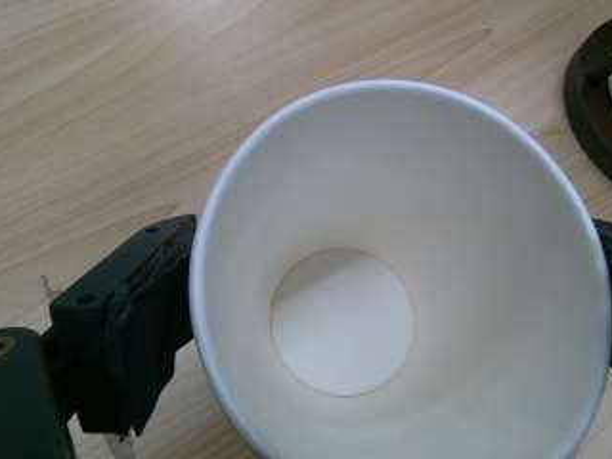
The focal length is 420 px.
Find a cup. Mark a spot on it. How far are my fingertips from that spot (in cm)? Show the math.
Where the fingertips would meet: pixel (372, 257), depth ≈ 11.4 cm
Cup: pixel (400, 287), depth ≈ 14.9 cm
Forward = object depth - fingertip depth = 14.9 - 11.4 = 3.5 cm
Right of the fingertips ≈ 1.3 cm
Down from the fingertips ≈ 1.3 cm
Distance = √(forward² + right² + down²) = √(3.5² + 1.3² + 1.3²) = 4.0 cm
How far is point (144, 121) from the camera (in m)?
0.171
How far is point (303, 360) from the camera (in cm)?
13.6
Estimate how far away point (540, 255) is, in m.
0.083
